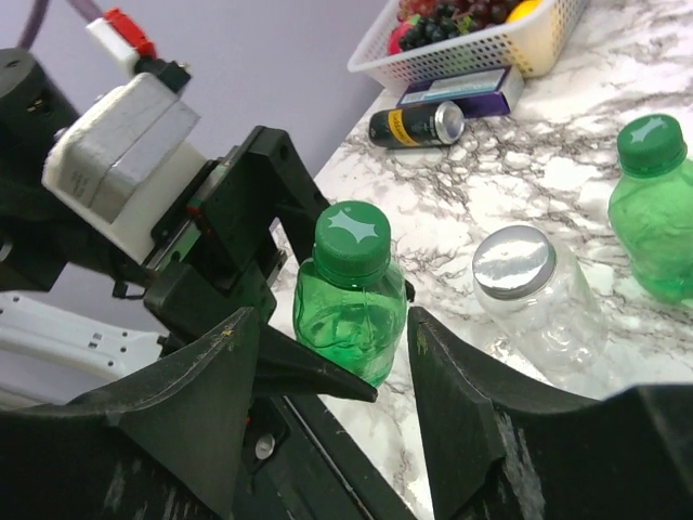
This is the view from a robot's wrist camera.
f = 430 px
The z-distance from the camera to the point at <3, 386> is 65.2 cm.
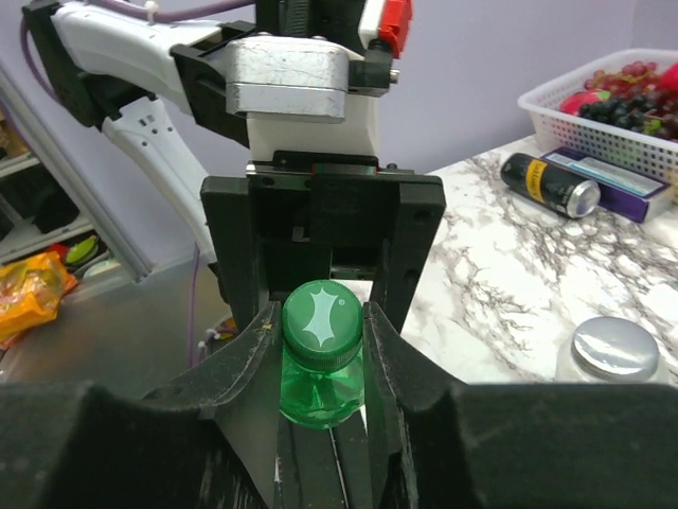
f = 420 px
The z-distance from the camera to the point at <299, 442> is 44.7 cm.
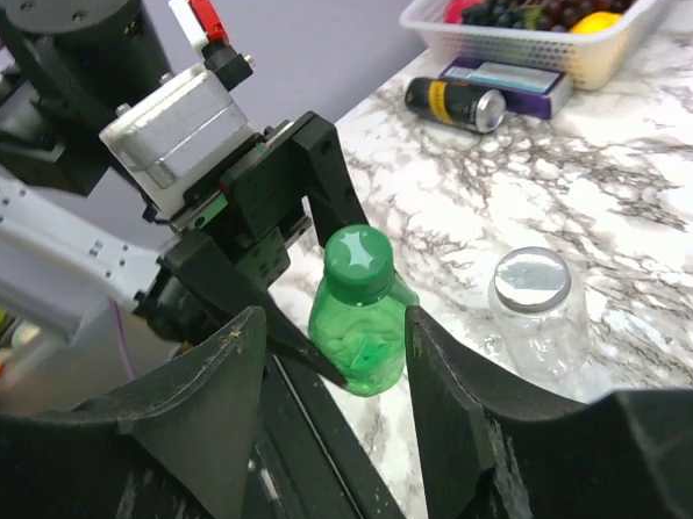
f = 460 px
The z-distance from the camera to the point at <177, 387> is 8.5 cm.
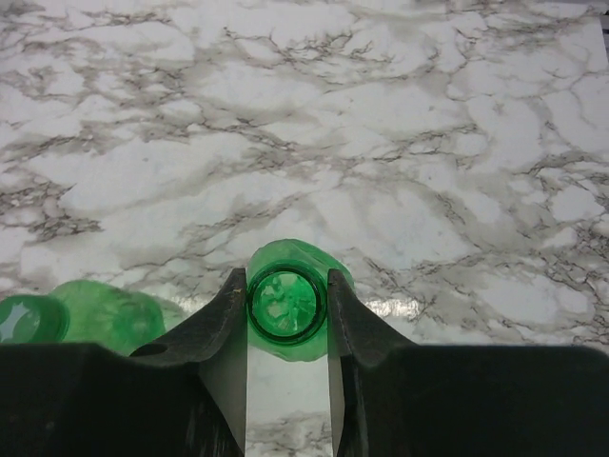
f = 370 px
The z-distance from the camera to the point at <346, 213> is 37.7 cm.
